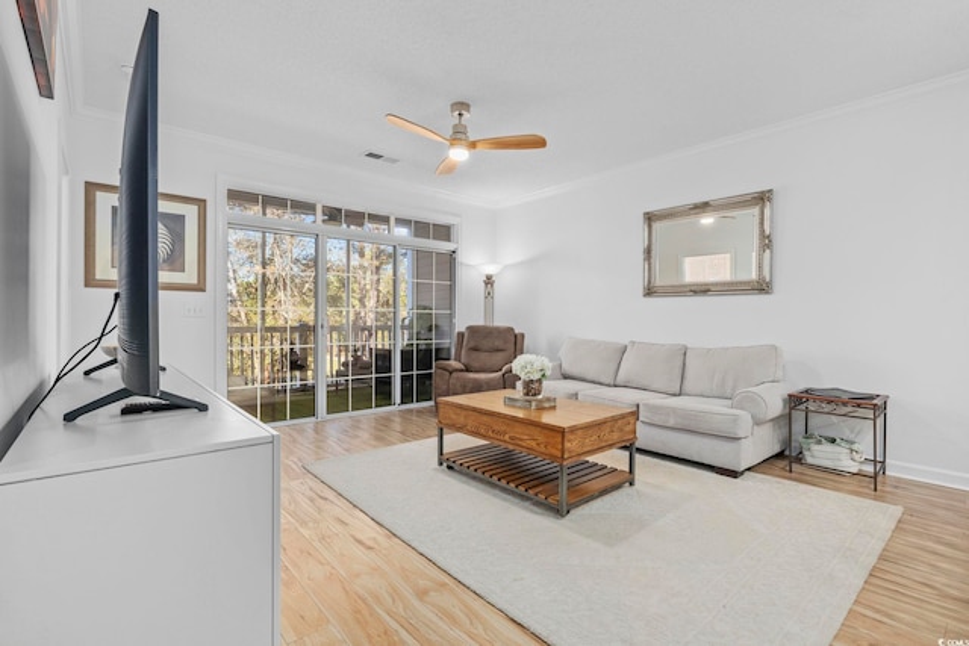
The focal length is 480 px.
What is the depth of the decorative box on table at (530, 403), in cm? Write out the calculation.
Endpoints: (504, 402), (556, 403)
Real span ≈ 34.6 cm
Apparent span = √((556 − 504)² + (403 − 402)²) = 52 px
Depth = focal length × real span ÷ apparent span = 480 × 34.6 ÷ 52 = 319.4 cm
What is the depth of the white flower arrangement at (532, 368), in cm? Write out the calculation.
Endpoints: (511, 366), (552, 366)
Real span ≈ 27.4 cm
Apparent span = 552 − 511 = 41 px
Depth = focal length × real span ÷ apparent span = 480 × 27.4 ÷ 41 = 320.8 cm
